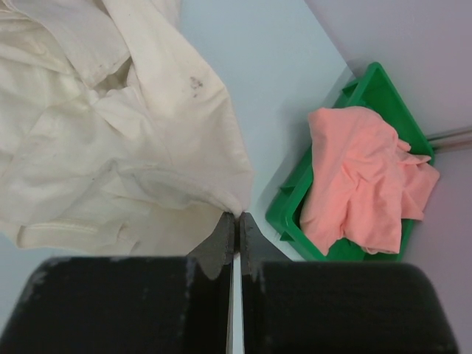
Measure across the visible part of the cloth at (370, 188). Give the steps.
True span ≈ 22.6 cm
Endpoints: (365, 250), (377, 114)
Span in pixels = sqrt((377 - 365)^2 + (250 - 114)^2) = 137 px
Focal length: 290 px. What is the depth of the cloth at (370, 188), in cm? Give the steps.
Depth = focal length * true span / span in pixels = 290 * 22.6 / 137 = 47.8 cm
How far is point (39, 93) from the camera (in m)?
0.275
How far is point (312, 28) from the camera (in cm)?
49.2
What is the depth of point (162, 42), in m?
0.308
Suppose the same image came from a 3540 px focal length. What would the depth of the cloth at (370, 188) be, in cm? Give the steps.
Depth = focal length * true span / span in pixels = 3540 * 22.6 / 137 = 584.0 cm
